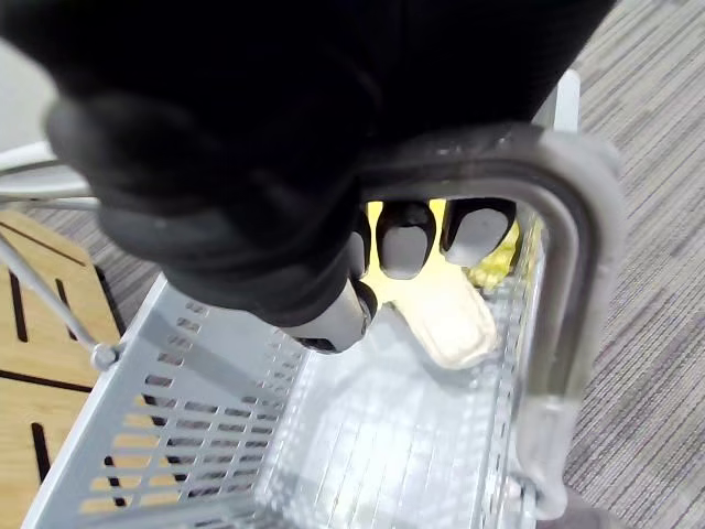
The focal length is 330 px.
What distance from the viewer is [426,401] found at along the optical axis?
33.5cm

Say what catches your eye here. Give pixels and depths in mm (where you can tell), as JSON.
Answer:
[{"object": "basket", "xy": [165, 374], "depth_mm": 252}, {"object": "pale yellow vegetable", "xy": [446, 321]}]

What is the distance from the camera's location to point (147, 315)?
23.5 cm

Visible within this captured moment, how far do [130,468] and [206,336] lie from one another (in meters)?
0.10

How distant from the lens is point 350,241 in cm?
8.3

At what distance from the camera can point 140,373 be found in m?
0.24

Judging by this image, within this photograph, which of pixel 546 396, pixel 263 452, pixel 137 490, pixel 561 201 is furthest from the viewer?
pixel 263 452

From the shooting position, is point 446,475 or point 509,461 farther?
point 446,475

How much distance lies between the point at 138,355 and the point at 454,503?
28.9cm

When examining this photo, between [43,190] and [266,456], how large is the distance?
31.8 cm

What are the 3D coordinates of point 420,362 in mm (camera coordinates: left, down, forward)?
(-80, 89, 349)

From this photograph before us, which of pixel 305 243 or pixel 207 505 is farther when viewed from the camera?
pixel 207 505

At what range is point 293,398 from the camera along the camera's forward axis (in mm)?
375

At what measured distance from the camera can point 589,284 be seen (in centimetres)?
6.7

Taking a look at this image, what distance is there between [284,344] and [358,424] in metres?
0.11

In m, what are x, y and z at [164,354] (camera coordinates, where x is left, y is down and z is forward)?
(0.134, 0.058, 0.250)

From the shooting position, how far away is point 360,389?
360mm

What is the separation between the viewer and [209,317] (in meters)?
0.27
